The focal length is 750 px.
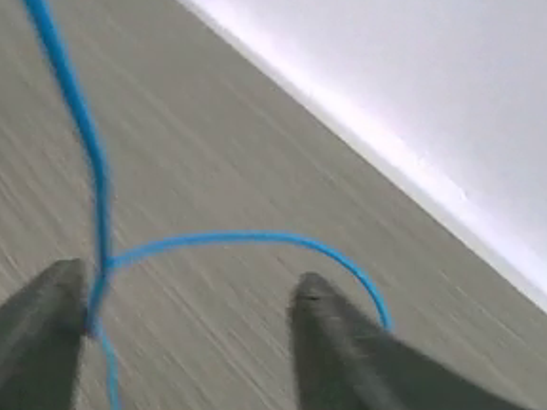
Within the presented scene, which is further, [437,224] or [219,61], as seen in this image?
[219,61]

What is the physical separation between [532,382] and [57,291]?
375mm

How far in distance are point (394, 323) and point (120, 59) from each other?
0.276 metres

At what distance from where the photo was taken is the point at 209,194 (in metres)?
0.466

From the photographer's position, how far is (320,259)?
0.455 meters

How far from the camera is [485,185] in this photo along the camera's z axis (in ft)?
1.774

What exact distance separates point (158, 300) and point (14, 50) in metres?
0.236

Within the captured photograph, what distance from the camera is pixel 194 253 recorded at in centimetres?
42.4

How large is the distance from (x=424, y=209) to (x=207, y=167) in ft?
0.521

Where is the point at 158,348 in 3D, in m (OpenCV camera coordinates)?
(-0.058, 0.071, 0.367)

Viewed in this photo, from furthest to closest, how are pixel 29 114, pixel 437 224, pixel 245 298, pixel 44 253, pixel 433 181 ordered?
pixel 433 181
pixel 437 224
pixel 29 114
pixel 245 298
pixel 44 253

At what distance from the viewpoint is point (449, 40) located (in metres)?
0.527

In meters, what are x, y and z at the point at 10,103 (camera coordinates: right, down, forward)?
(-0.170, -0.066, 0.466)

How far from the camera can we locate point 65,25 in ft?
1.818

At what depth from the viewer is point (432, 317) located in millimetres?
451

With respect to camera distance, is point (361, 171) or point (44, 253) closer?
point (44, 253)

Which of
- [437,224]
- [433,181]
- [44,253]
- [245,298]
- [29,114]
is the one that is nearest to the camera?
[44,253]

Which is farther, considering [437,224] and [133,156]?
[437,224]

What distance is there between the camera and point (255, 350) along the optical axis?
0.387 meters

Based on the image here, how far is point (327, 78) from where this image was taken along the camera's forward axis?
0.608 m

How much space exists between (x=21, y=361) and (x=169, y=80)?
46.5cm

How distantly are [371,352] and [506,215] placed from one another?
18.11 inches

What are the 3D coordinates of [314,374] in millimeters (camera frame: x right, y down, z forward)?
(6, 27, 118)
